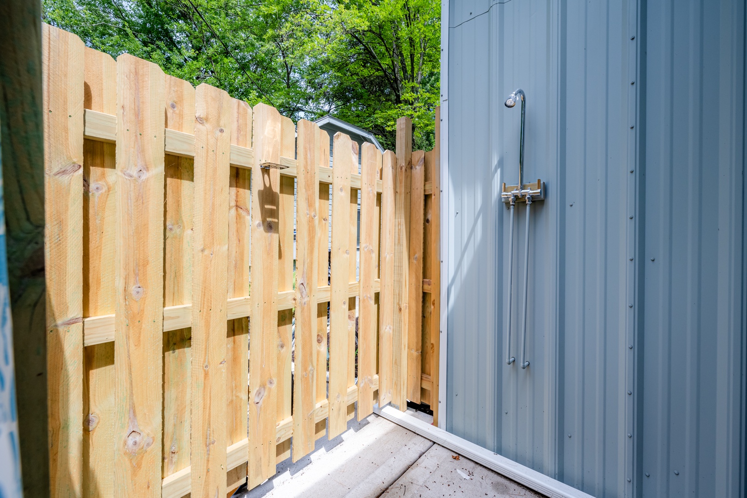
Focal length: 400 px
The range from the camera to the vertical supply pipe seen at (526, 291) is two hundred seven centimetres.
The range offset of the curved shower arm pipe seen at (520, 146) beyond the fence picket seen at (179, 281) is forty-three centimetres.
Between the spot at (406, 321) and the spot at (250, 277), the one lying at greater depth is the spot at (406, 321).
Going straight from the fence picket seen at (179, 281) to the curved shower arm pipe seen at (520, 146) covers one hundred seventy-six centimetres.
